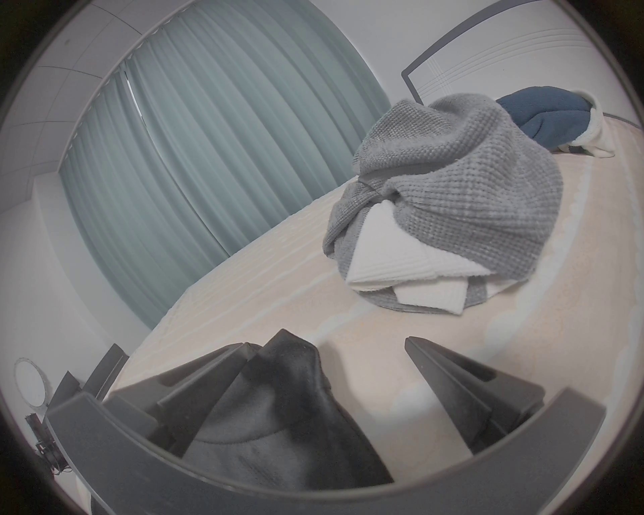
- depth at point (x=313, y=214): 22.7 in
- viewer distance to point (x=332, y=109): 39.6 in
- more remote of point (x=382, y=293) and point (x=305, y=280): Point (x=305, y=280)
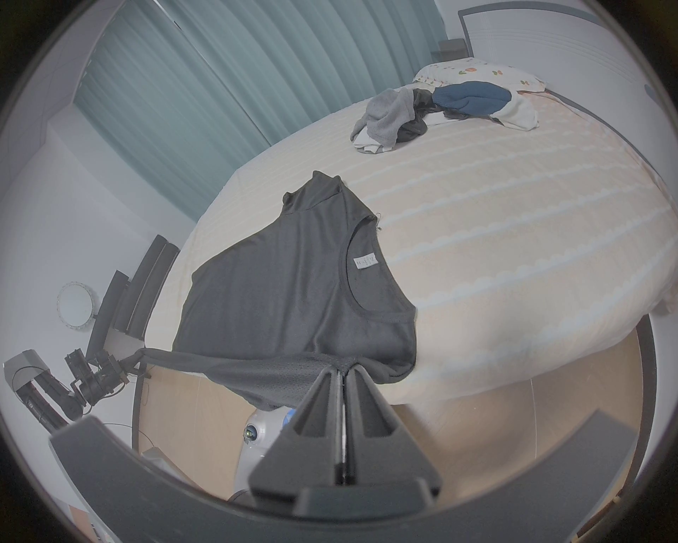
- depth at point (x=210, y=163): 57.5 in
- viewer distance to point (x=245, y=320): 12.3 in
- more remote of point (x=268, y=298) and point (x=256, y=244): Point (x=256, y=244)
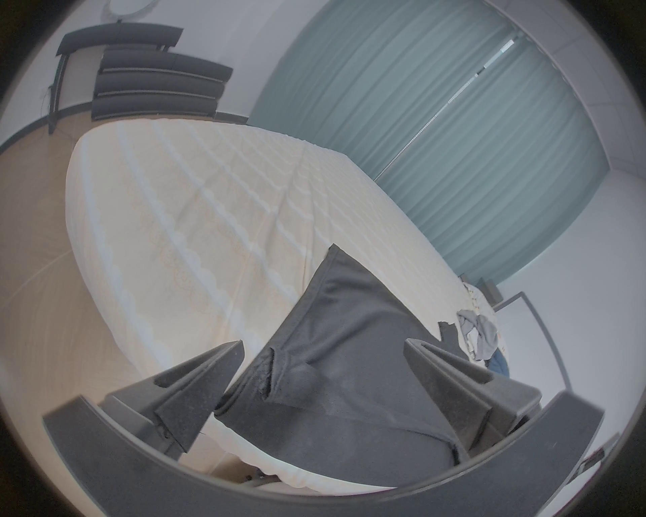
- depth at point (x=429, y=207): 54.7 in
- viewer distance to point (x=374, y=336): 9.9 in
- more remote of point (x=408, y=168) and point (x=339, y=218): Point (x=408, y=168)
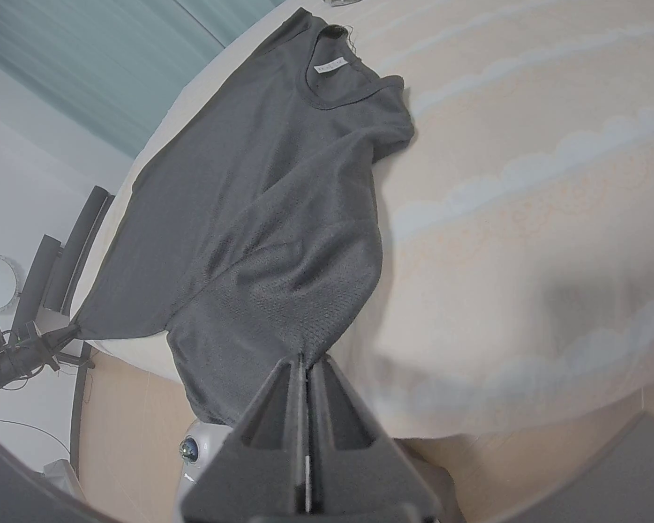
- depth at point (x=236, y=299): 5.5 in
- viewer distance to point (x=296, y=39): 11.0 in
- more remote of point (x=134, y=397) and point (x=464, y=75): Point (x=134, y=397)
